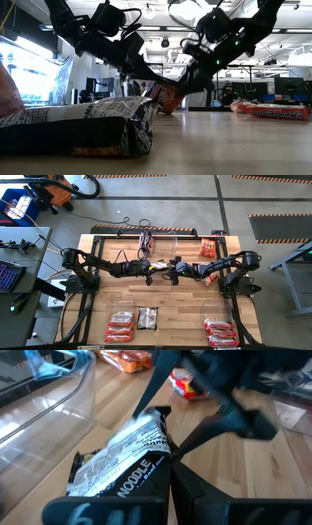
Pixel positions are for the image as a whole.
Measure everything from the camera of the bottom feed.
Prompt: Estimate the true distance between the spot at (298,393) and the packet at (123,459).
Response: 564 mm

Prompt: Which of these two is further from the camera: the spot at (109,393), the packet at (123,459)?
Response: the spot at (109,393)

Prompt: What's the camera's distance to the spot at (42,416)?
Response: 261 mm

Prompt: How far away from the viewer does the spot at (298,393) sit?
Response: 450 mm

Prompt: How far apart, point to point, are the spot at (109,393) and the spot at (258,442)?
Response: 314 mm

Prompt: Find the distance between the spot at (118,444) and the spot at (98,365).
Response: 369 mm

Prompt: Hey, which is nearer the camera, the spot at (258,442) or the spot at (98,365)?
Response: the spot at (258,442)

